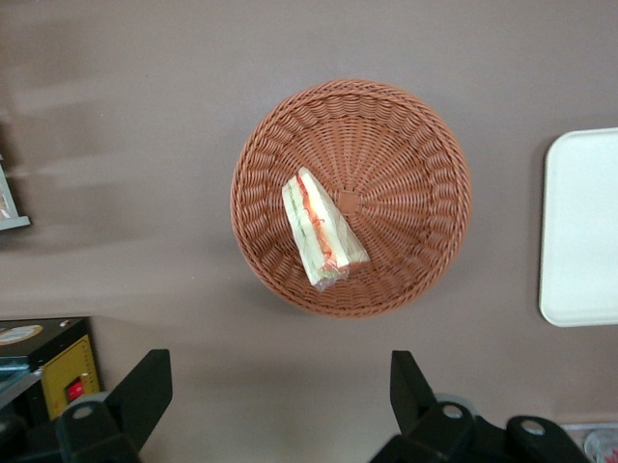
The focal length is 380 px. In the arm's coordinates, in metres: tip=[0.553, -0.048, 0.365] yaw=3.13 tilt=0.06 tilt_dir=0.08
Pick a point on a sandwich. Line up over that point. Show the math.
Sandwich: pixel (319, 233)
Going straight down, the gripper lands at: (313, 244)
Gap right in the image: about 0.007 m
Gap up in the image: about 0.010 m
Image right, in the arm's axes = (cos(yaw), sin(yaw)) = (cos(3.13), sin(3.13)) = (-1.000, 0.012)
Image up, in the arm's axes = (-sin(yaw), cos(yaw)) = (-0.012, -1.000)
Move = gap right * image right + gap up * image up = 0.007 * (-1.000, 0.012) + 0.010 * (-0.012, -1.000) = (-0.007, -0.010) m
Target = tip + move = (0.553, -0.048) + (-0.007, -0.010) = (0.546, -0.058) m
Distance to move = sqrt((-0.007)^2 + (-0.010)^2) = 0.012 m
Lined up before the move (within 0.02 m)? 0.012 < 0.02, so yes
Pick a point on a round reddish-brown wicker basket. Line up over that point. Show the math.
Round reddish-brown wicker basket: pixel (406, 154)
Going straight down, the gripper lands at: (313, 244)
Gap right in the image: about 0.116 m
Gap up in the image: about 0.099 m
Image right, in the arm's axes = (cos(yaw), sin(yaw)) = (cos(3.13), sin(3.13)) = (-1.000, 0.012)
Image up, in the arm's axes = (-sin(yaw), cos(yaw)) = (-0.012, -1.000)
Move = gap right * image right + gap up * image up = 0.116 * (-1.000, 0.012) + 0.099 * (-0.012, -1.000) = (-0.117, -0.098) m
Target = tip + move = (0.553, -0.048) + (-0.117, -0.098) = (0.436, -0.146) m
Distance to move = sqrt((-0.117)^2 + (-0.098)^2) = 0.153 m
Lined up before the move (within 0.02 m)? 0.153 >= 0.02, so no
